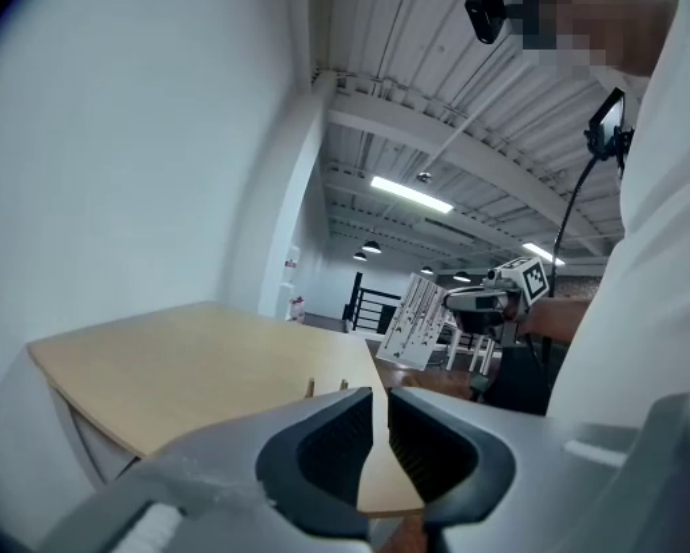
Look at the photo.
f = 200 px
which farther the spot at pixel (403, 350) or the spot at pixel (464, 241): the spot at pixel (464, 241)
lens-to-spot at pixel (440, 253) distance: 4.89 m
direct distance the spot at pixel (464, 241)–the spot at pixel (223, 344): 4.95 m
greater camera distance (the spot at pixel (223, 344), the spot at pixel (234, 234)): the spot at pixel (234, 234)
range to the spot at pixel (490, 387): 0.89 m
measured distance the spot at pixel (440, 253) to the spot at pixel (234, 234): 4.80 m
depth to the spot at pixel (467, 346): 3.62 m
